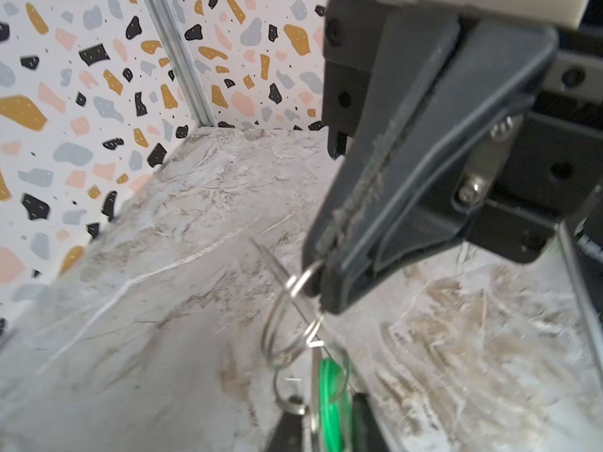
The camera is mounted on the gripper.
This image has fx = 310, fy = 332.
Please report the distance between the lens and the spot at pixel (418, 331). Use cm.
34

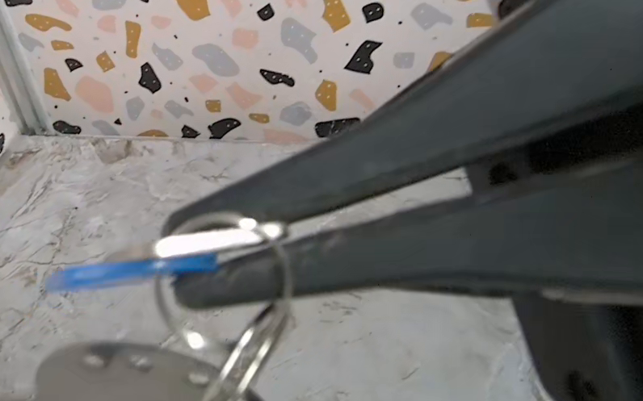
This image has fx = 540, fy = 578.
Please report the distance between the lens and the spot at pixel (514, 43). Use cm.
8

